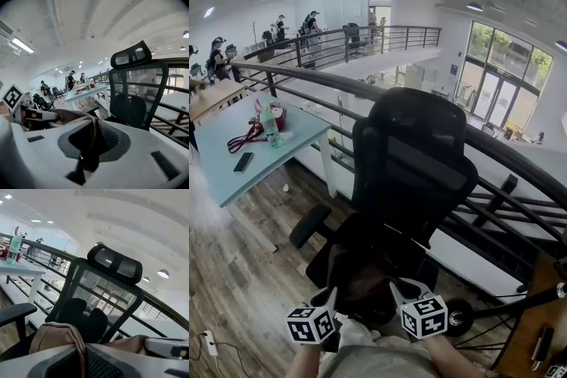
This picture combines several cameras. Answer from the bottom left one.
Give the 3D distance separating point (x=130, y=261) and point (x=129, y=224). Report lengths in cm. About 396.3 cm apart.
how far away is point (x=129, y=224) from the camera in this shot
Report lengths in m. 3.557 m or so.
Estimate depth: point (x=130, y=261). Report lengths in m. 0.596 m from the camera.
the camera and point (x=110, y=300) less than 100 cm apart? yes
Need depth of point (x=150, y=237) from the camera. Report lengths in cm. Close to 357.8 cm.
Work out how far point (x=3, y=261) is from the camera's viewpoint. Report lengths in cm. Roughly 54.0 cm from the viewpoint.
